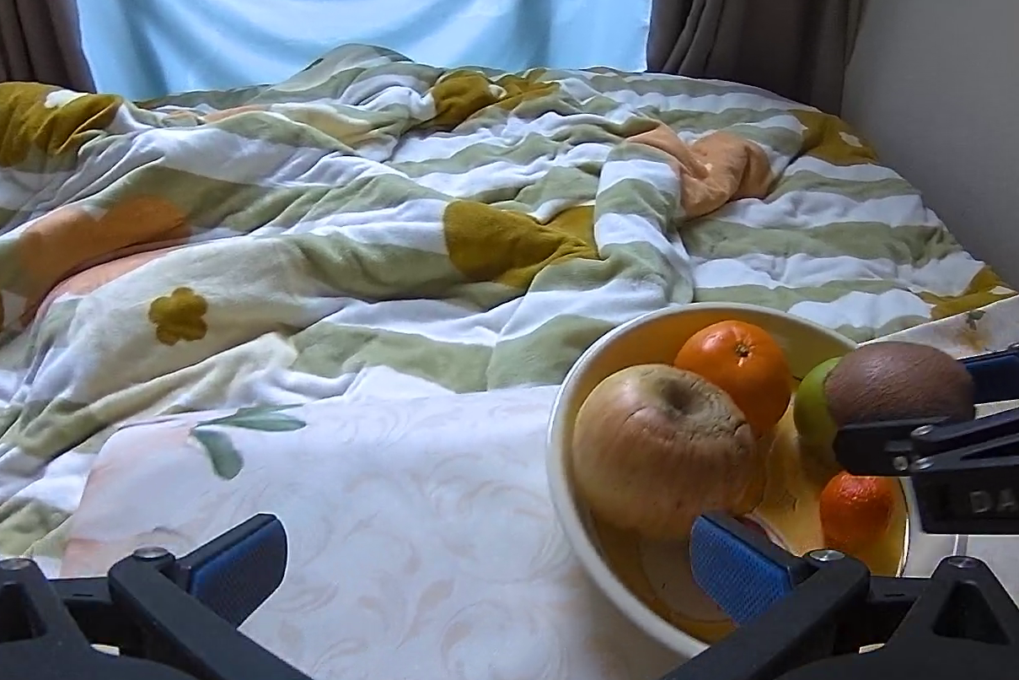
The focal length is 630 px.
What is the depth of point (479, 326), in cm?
61.5
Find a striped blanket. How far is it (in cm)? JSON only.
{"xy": [101, 264], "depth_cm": 64.4}
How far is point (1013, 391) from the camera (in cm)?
17.4
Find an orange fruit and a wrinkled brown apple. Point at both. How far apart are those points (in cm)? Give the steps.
Orange fruit: pixel (733, 355), depth ≈ 26.1 cm
Wrinkled brown apple: pixel (663, 447), depth ≈ 20.7 cm
Difference in the image plane ≈ 5.8 cm
Depth difference = 26.1 - 20.7 = 5.4 cm
Straight-line distance = √(difference in the image plane² + depth difference²) = √(5.8² + 5.4²) = 7.9 cm
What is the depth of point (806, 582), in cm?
8.5
